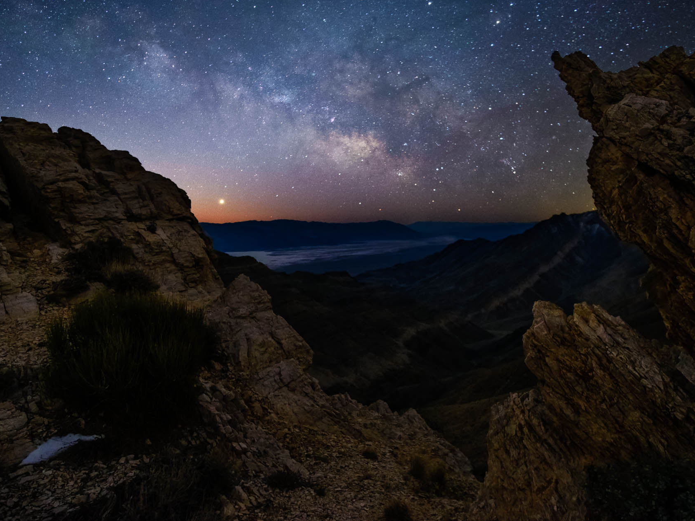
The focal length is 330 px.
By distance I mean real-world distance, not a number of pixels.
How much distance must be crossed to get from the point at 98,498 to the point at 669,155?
43.6ft

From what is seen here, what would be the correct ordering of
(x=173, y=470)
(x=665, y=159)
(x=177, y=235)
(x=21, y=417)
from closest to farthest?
(x=173, y=470) → (x=21, y=417) → (x=665, y=159) → (x=177, y=235)

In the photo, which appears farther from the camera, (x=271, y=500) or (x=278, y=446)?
(x=278, y=446)

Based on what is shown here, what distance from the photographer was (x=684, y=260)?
8933 millimetres

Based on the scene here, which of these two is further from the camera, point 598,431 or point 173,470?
point 598,431

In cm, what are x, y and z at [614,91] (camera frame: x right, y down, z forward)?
(926, -583, 1122)

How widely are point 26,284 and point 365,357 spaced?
47.4 m

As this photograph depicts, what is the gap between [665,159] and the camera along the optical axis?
824cm

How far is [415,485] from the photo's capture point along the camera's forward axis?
29.3ft

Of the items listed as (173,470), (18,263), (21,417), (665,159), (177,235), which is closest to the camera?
(173,470)

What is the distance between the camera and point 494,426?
9.29 meters

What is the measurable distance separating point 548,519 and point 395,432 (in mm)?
6885

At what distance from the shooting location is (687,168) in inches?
311

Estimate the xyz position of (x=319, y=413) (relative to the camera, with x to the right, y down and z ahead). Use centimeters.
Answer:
(-94, 517, 1129)

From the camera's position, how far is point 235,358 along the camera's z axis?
10949mm

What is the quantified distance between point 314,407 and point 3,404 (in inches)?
303

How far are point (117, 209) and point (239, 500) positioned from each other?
13653 millimetres

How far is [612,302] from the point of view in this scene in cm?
6848

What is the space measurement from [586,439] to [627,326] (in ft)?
9.85

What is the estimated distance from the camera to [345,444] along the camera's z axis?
1027 cm

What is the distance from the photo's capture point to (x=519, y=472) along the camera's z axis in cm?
787

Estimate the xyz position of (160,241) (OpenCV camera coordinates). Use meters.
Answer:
(-7.94, -0.79, 14.53)

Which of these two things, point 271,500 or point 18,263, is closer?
point 271,500
